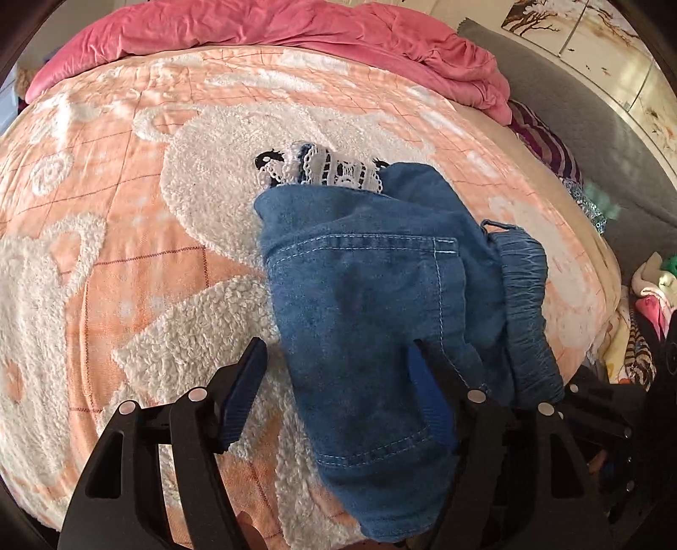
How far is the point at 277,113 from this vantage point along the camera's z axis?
0.795 feet

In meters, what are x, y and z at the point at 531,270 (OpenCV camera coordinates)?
(0.107, -0.005, 0.113)

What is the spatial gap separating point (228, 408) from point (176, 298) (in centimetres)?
7.0

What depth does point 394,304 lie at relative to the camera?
0.354ft

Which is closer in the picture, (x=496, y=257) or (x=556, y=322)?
(x=496, y=257)

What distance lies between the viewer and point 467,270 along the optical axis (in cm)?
12.0

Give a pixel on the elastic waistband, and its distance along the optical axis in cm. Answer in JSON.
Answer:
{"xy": [525, 313], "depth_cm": 11.0}

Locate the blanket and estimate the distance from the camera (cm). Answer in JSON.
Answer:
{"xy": [126, 253], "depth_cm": 11.4}

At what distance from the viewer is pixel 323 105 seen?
0.285m

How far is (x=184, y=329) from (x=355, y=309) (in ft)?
0.267

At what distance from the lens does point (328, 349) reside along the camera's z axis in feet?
0.326

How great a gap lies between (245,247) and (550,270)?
0.338 metres

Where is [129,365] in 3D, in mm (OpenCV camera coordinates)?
(-98, 41, 89)

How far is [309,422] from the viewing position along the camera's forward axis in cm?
9.6

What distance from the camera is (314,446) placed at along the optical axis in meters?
0.095

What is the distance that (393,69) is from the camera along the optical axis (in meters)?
0.561

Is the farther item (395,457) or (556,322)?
(556,322)

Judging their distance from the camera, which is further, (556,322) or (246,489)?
(556,322)

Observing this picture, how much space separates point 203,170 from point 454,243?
0.179 metres
